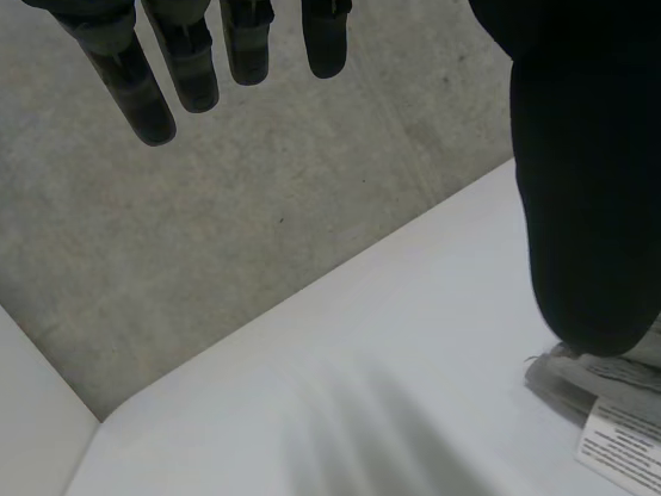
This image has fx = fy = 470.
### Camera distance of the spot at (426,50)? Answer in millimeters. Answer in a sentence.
The estimated depth of the spot at (426,50) from the camera is 662 millimetres.

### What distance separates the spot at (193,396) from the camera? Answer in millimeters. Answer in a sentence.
The distance between the lens and the spot at (193,396) is 544 millimetres.

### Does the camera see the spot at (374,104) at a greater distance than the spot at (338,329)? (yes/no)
yes

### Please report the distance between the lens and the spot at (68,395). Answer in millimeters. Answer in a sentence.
The camera is separated from the spot at (68,395) by 606 millimetres.

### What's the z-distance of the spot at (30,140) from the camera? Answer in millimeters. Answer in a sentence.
The distance between the lens and the spot at (30,140) is 581 millimetres.

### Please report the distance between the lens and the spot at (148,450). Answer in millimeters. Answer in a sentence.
From the viewpoint of this photo, the spot at (148,450) is 481 millimetres away.

